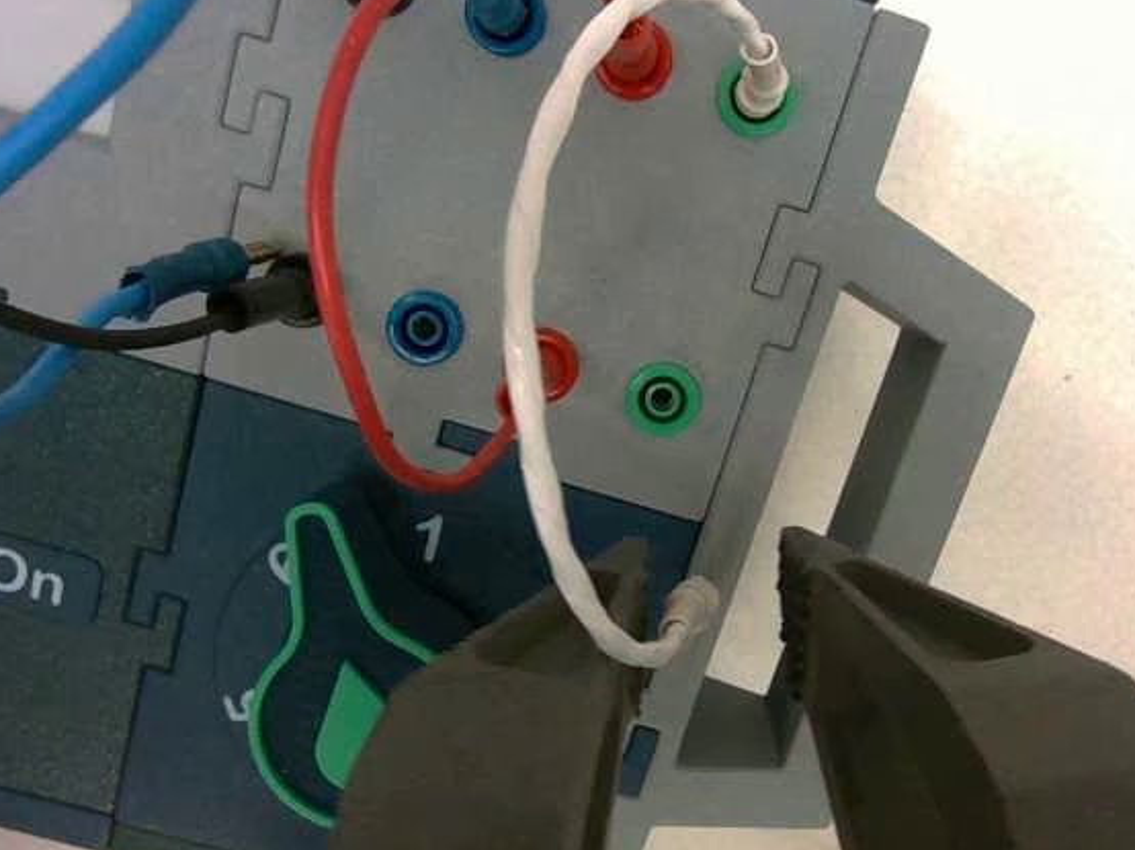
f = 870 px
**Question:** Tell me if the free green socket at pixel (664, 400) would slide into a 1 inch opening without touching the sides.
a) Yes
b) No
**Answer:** a

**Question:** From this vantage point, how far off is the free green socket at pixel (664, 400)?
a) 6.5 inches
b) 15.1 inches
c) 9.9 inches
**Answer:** a

